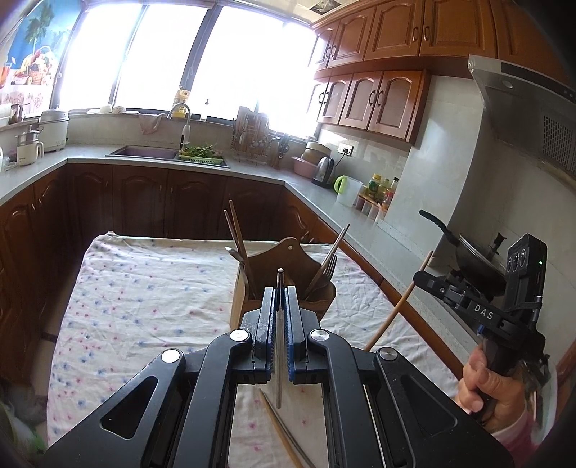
Query: Find the depth of the dotted tablecloth at (x=144, y=288). Report lengths in millimetres. A rough figure will do.
Result: 380
Query: Find the depth of the wooden utensil holder at (x=288, y=263). Report lengths in millimetres. A rough figure will do.
Result: 355
Query: Find the depth of point (x=142, y=124). Report lengths in millimetres. A rough figure will do.
Result: 1306
Query: Find the depth of point (x=399, y=167). Report lengths in millimetres. A rough figure will do.
Result: 1186
